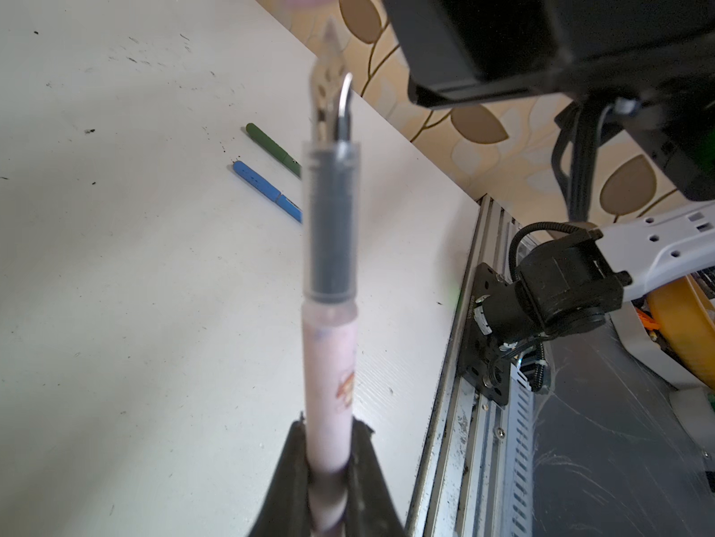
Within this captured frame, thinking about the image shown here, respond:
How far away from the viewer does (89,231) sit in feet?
0.71

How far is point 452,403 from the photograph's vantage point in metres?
0.34

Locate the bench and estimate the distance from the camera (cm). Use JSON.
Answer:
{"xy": [109, 279], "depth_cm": 21.0}

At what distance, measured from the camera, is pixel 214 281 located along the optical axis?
0.25 m

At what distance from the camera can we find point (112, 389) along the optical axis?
0.18m

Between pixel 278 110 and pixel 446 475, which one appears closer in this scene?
pixel 446 475

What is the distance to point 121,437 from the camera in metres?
0.18

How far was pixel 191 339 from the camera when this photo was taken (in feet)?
0.73

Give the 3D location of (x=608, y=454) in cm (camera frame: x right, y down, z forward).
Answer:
(33.0, 23.1, 43.3)

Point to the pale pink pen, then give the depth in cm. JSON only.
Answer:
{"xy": [330, 363], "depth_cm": 6.2}

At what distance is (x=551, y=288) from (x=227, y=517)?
13.47 inches

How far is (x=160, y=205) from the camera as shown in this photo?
25.8 centimetres

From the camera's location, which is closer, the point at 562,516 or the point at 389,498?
the point at 389,498

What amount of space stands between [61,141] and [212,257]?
6.23 inches

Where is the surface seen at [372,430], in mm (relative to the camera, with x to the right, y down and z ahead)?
(11, 135, 270)

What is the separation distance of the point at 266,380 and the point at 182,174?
0.21m

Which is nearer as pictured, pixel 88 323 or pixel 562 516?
pixel 88 323

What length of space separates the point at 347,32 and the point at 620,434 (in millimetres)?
766

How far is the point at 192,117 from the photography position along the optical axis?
328mm
